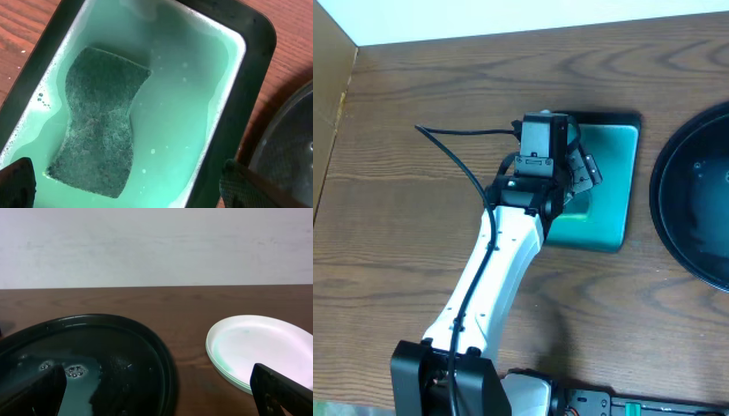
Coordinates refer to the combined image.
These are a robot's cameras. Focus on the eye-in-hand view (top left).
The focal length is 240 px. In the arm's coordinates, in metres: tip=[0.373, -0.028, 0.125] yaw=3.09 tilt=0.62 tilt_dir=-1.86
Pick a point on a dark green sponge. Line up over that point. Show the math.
Dark green sponge: at (100, 119)
Spot straight below the gripper: (106, 145)
Error right in the image ~ -0.006 m
Error up in the image ~ 0.021 m
Image right, in the arm's axes = (cos(yaw), sin(yaw)) = (cos(3.09), sin(3.09)) = (-0.999, 0.052)
Image up, in the arm's axes = (-sin(yaw), cos(yaw)) = (-0.052, -0.999)
Move = error right * image right + error up * image up = -0.006 * (-0.999, 0.052) + 0.021 * (-0.052, -0.999) = (0.005, -0.021) m
Goal = tip + move = (0.373, -0.028) + (0.005, -0.021) = (0.378, -0.049) m
Distance to move = sqrt(0.005**2 + (-0.021)**2) = 0.022 m
Lined up to begin with (within 0.02 m)? 0.022 >= 0.02, so no
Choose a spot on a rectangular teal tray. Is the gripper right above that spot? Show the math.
Rectangular teal tray: at (230, 49)
Spot straight below the gripper: (106, 145)
Error right in the image ~ 0.126 m
Error up in the image ~ 0.094 m
Image right, in the arm's axes = (cos(yaw), sin(yaw)) = (cos(3.09), sin(3.09)) = (-0.999, 0.052)
Image up, in the arm's axes = (-sin(yaw), cos(yaw)) = (-0.052, -0.999)
Move = error right * image right + error up * image up = 0.126 * (-0.999, 0.052) + 0.094 * (-0.052, -0.999) = (-0.131, -0.087) m
Goal = tip + move = (0.373, -0.028) + (-0.131, -0.087) = (0.242, -0.115) m
Distance to move = sqrt((-0.131)**2 + (-0.087)**2) = 0.157 m
Lined up (within 0.02 m)? 0.157 >= 0.02, so no
